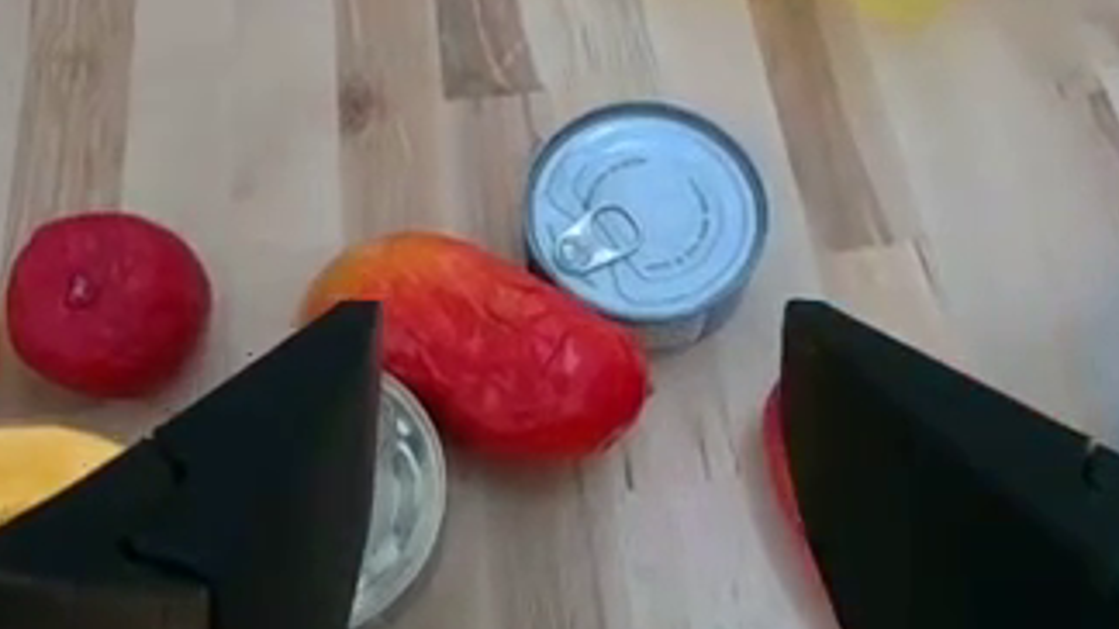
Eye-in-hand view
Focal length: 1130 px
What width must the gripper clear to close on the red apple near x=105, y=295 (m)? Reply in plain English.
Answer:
From the image, the width of the red apple near x=105, y=295 is estimated at 0.066 metres.
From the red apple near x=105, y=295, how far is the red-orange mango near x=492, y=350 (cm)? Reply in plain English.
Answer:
The red apple near x=105, y=295 and the red-orange mango near x=492, y=350 are 12.8 centimetres apart.
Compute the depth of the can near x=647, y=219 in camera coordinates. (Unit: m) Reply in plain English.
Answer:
The distance from the camera to the can near x=647, y=219 is 0.398 metres.
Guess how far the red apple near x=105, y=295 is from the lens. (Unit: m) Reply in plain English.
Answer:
The range from the camera to the red apple near x=105, y=295 is 0.367 metres.
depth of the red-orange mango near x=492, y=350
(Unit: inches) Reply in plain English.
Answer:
The camera sees the red-orange mango near x=492, y=350 at a depth of 13.9 inches.
